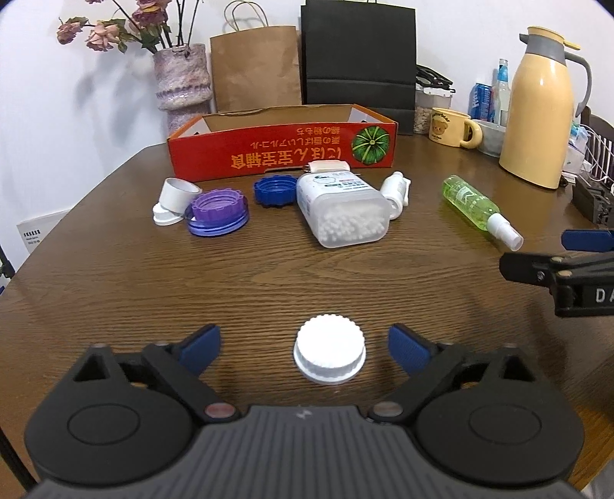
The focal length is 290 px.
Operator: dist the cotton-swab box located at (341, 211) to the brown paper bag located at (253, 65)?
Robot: Approximately 52.3 cm.
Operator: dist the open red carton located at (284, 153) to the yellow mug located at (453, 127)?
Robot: Approximately 40.8 cm.
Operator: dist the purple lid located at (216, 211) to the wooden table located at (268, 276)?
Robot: Approximately 9.0 cm.
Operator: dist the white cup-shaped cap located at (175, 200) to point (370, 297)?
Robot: Approximately 21.8 cm.
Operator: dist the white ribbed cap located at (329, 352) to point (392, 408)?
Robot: Approximately 8.4 cm.
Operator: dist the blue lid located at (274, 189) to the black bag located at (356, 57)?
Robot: Approximately 43.9 cm.
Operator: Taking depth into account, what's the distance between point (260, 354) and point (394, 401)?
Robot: Roughly 11.1 cm.
